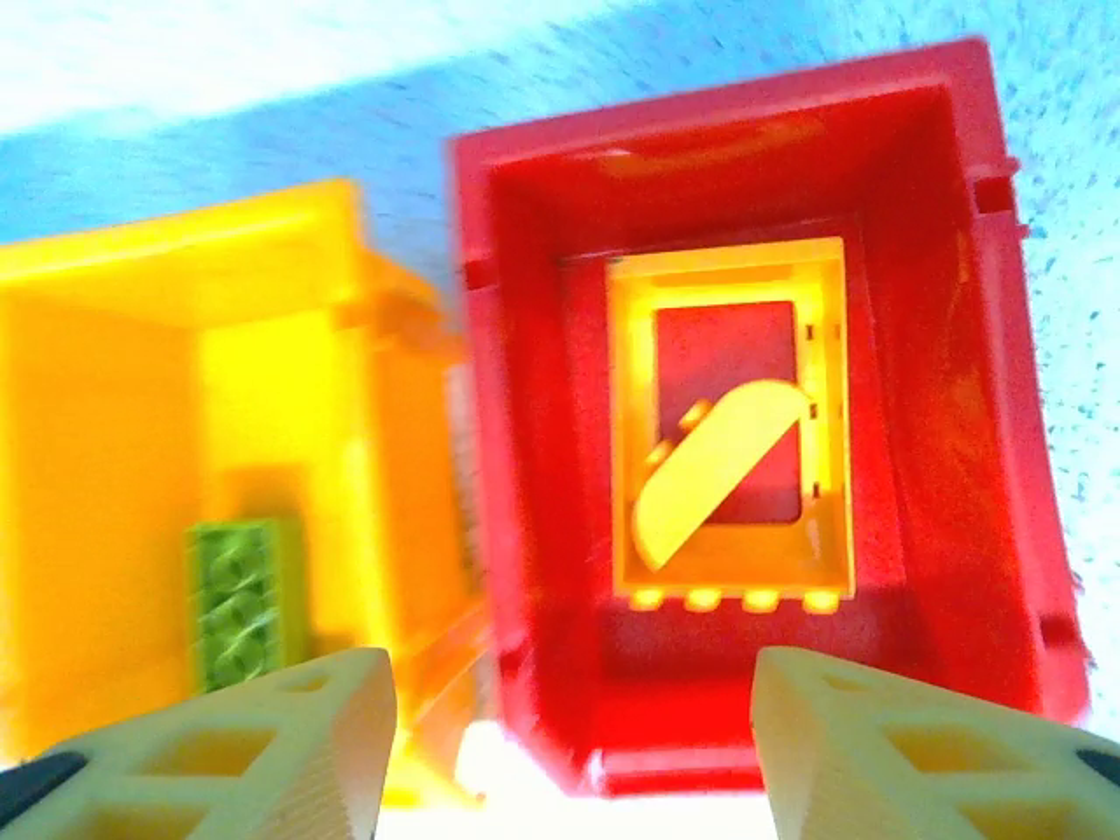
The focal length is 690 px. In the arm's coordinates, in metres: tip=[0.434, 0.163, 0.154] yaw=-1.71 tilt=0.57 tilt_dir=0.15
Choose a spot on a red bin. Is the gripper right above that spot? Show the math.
Red bin: at (508, 438)
Spot straight below the gripper: (638, 579)
Offset right in the image ≈ -0.024 m
Offset up in the image ≈ 0.037 m
Image right, in the arm's axes = (cos(yaw), sin(yaw)) = (cos(-1.71), sin(-1.71)) = (-0.139, -0.990)
Image up, in the arm's axes = (-sin(yaw), cos(yaw)) = (0.990, -0.139)
Move = offset right · image right + offset up · image up = -0.024 · (-0.139, -0.990) + 0.037 · (0.990, -0.139) = (0.040, 0.019) m
Target = tip + move = (0.434, 0.163) + (0.040, 0.019) = (0.474, 0.182) m
Distance to move = √(0.040² + 0.019²) = 0.044 m
Lined up (within 0.02 m)? 0.044 ≥ 0.02, so no
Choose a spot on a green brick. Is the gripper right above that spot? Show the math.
Green brick: at (242, 597)
Spot straight below the gripper: (638, 579)
Offset right in the image ≈ -0.134 m
Offset up in the image ≈ -0.010 m
Image right, in the arm's axes = (cos(yaw), sin(yaw)) = (cos(-1.71), sin(-1.71)) = (-0.139, -0.990)
Image up, in the arm's axes = (-sin(yaw), cos(yaw)) = (0.990, -0.139)
Move = offset right · image right + offset up · image up = -0.134 · (-0.139, -0.990) + (-0.010) · (0.990, -0.139) = (0.009, 0.134) m
Target = tip + move = (0.434, 0.163) + (0.009, 0.134) = (0.443, 0.297) m
Distance to move = √(0.009² + 0.134²) = 0.134 m
Lined up (within 0.02 m)? 0.134 ≥ 0.02, so no
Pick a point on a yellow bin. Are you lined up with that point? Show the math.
Yellow bin: at (105, 438)
Spot straight below the gripper: (638, 579)
Offset right in the image ≈ -0.167 m
Offset up in the image ≈ 0.043 m
Image right, in the arm's axes = (cos(yaw), sin(yaw)) = (cos(-1.71), sin(-1.71)) = (-0.139, -0.990)
Image up, in the arm's axes = (-sin(yaw), cos(yaw)) = (0.990, -0.139)
Move = offset right · image right + offset up · image up = -0.167 · (-0.139, -0.990) + 0.043 · (0.990, -0.139) = (0.066, 0.159) m
Target = tip + move = (0.434, 0.163) + (0.066, 0.159) = (0.500, 0.322) m
Distance to move = √(0.066² + 0.159²) = 0.172 m
Lined up (within 0.02 m)? 0.172 ≥ 0.02, so no
